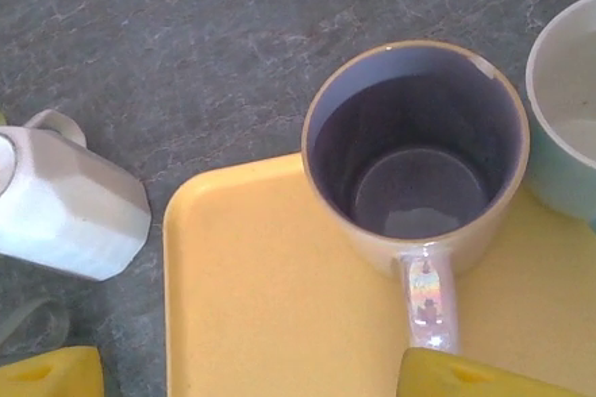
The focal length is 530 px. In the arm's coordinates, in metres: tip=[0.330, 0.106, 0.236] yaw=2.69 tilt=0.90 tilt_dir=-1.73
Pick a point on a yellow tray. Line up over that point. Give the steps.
Yellow tray: at (288, 332)
Where the gripper would land: (393, 384)
Offset right in the image: about -0.058 m
Offset up in the image: about 0.030 m
Image right, in the arm's axes = (cos(yaw), sin(yaw)) = (cos(2.69), sin(2.69)) = (-0.900, 0.436)
Image up, in the arm's axes = (-sin(yaw), cos(yaw)) = (-0.436, -0.900)
Move = offset right * image right + offset up * image up = -0.058 * (-0.900, 0.436) + 0.030 * (-0.436, -0.900) = (0.039, -0.052) m
Target = tip + move = (0.330, 0.106) + (0.039, -0.052) = (0.369, 0.054) m
Length of the move = sqrt(0.039^2 + (-0.052)^2) = 0.065 m
Lined up to begin with (within 0.02 m)? 0.065 >= 0.02, so no
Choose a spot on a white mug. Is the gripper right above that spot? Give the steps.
White mug: at (35, 197)
Where the gripper would land: (393, 384)
Offset right in the image: about -0.164 m
Offset up in the image: about 0.094 m
Image right, in the arm's axes = (cos(yaw), sin(yaw)) = (cos(2.69), sin(2.69)) = (-0.900, 0.436)
Image up, in the arm's axes = (-sin(yaw), cos(yaw)) = (-0.436, -0.900)
Move = offset right * image right + offset up * image up = -0.164 * (-0.900, 0.436) + 0.094 * (-0.436, -0.900) = (0.107, -0.156) m
Target = tip + move = (0.330, 0.106) + (0.107, -0.156) = (0.437, -0.050) m
Length of the move = sqrt(0.107^2 + (-0.156)^2) = 0.189 m
Lined up (within 0.02 m)? 0.189 >= 0.02, so no
